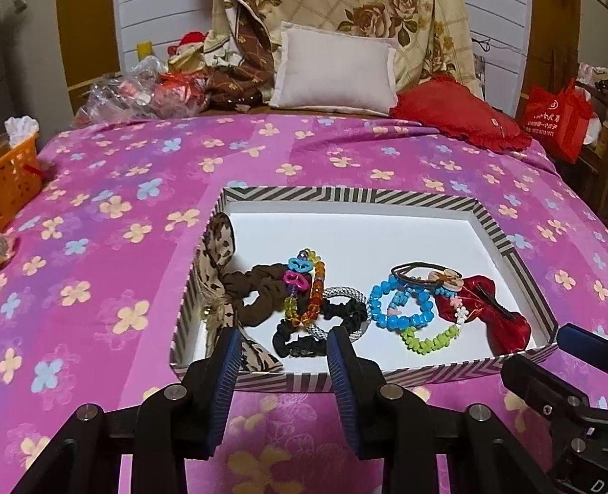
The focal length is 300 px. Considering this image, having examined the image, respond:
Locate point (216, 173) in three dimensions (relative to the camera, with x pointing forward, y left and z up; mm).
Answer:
(434, 131, 112)

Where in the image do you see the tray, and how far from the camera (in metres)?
(511,255), 0.279 metres

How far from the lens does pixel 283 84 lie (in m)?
0.859

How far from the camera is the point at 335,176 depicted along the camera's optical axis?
1.470 feet

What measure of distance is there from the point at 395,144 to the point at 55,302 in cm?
62.8

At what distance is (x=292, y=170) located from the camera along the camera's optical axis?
0.460m

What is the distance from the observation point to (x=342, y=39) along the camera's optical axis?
865 millimetres

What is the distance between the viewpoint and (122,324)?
23.1 centimetres

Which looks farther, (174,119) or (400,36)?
(400,36)

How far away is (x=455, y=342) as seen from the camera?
0.229 metres

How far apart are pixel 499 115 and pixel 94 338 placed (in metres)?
0.992

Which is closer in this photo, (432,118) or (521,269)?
(521,269)

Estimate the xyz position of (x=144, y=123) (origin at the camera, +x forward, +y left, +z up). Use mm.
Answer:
(700, 436, 349)

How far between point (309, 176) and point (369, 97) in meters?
0.569

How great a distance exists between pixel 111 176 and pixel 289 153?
323mm

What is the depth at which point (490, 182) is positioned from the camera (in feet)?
1.584

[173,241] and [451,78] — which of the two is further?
[451,78]

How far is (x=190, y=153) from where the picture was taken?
1.666ft
